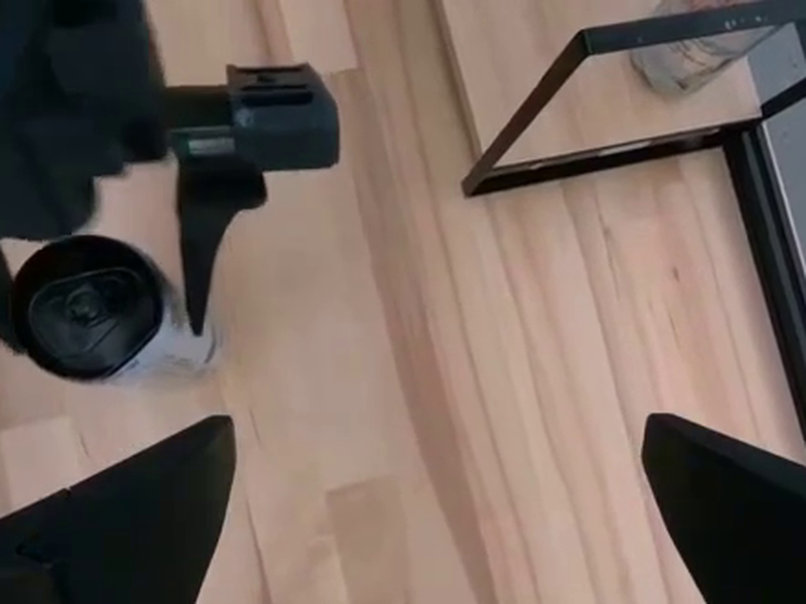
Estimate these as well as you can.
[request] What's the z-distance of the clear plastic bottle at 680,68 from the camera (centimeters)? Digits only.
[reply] 35.3
